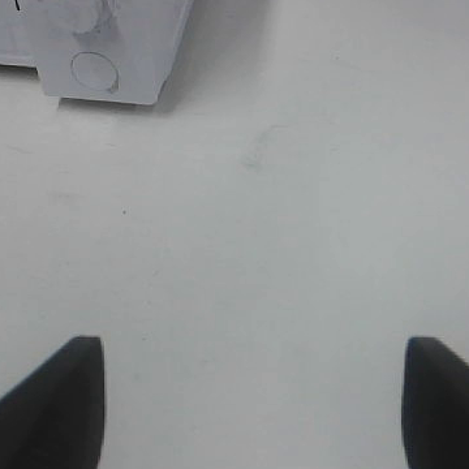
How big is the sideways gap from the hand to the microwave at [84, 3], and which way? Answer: 10.8 cm left
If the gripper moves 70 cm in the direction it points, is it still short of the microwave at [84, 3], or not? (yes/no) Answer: No
